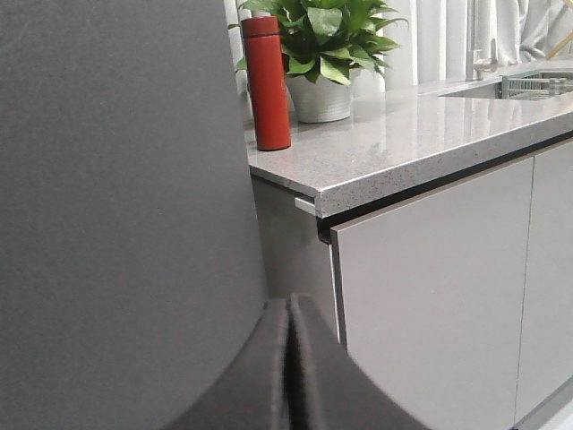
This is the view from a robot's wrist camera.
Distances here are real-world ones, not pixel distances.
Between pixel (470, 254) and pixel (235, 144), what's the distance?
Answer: 57.3cm
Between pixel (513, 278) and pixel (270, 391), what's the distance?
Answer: 110.5cm
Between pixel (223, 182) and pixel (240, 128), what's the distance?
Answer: 7.9cm
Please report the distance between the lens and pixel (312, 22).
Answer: 89.8cm
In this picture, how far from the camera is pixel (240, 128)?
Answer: 61.5cm
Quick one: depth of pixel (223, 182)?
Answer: 61.0cm
